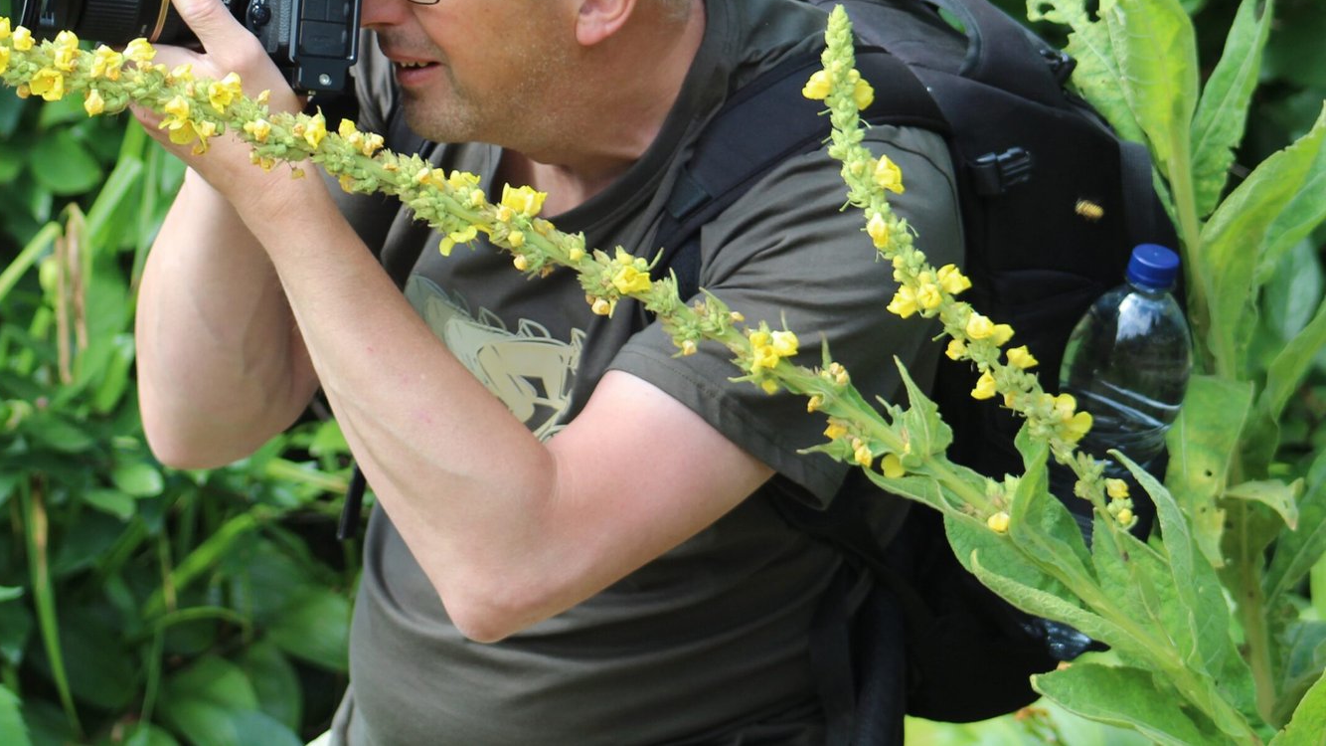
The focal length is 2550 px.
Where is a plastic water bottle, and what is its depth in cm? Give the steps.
Position in the image: (1124, 385)
Endpoints: (1061, 658), (1156, 245)
Span in the image = √((1156 - 1061)² + (658 - 245)²) = 424 px
Physical span ≈ 23.7 cm
Distance = focal length × physical span / span in the image = 2550 × 23.7 / 424 = 142.5 cm
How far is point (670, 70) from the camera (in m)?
1.542
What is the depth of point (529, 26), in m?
1.503
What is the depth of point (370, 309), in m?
1.372
